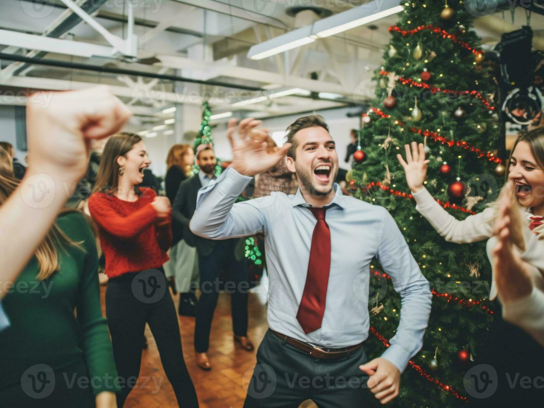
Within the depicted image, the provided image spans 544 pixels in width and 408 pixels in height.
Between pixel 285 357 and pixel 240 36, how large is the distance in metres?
8.29

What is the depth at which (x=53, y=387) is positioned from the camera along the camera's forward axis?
979 millimetres

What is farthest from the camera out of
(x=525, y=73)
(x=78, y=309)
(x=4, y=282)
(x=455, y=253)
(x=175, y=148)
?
(x=175, y=148)

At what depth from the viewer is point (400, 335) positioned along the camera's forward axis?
1586 mm

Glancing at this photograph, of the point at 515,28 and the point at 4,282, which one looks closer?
the point at 4,282

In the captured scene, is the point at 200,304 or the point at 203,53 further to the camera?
the point at 203,53

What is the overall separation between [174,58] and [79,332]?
6610mm

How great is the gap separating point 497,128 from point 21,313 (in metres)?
2.90

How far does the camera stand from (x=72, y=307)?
110 cm

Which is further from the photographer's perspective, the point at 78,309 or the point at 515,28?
the point at 515,28

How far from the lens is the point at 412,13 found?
2.64 meters

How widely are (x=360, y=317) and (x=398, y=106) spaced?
5.18 feet

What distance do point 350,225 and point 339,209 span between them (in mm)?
91

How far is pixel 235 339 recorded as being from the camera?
3.71m

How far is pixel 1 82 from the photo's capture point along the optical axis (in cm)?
756

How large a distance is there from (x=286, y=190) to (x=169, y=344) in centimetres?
192

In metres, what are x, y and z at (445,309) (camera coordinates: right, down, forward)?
(1.09, 0.67, 2.52)

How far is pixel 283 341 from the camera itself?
163cm

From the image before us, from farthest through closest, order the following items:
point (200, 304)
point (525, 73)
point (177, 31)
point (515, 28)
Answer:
point (177, 31), point (515, 28), point (525, 73), point (200, 304)

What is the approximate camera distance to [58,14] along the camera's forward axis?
6.19m

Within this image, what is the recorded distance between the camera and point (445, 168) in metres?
2.50

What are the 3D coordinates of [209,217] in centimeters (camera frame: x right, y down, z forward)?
(-26, 6, 154)

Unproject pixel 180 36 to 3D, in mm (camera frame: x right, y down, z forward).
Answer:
(-2120, -3849, 8481)
